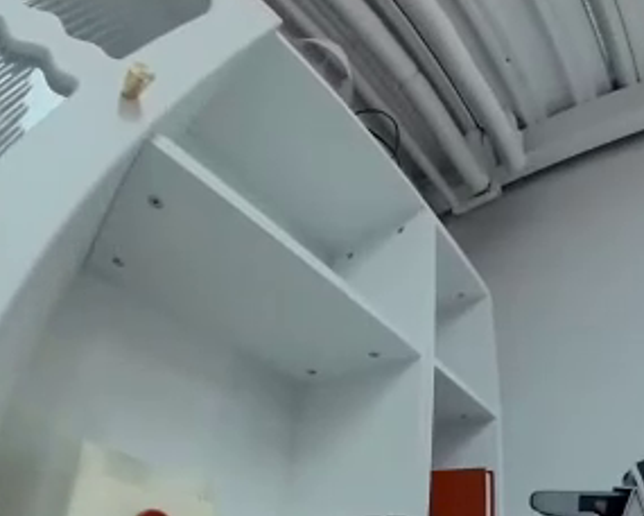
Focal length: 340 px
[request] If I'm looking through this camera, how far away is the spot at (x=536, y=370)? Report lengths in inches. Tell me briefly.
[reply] 34 inches or so.
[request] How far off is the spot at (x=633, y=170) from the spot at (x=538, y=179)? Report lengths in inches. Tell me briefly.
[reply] About 16 inches apart.
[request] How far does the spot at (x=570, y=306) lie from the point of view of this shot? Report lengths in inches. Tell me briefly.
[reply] About 36 inches from the camera.
